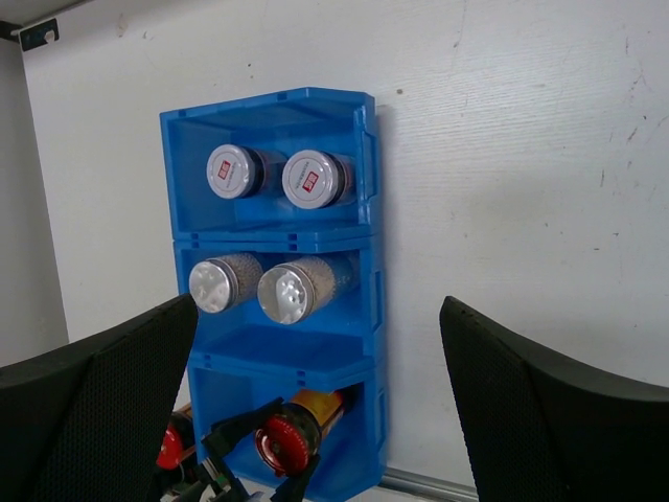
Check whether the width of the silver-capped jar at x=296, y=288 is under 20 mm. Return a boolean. false
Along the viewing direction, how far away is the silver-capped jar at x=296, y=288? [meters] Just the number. 0.384
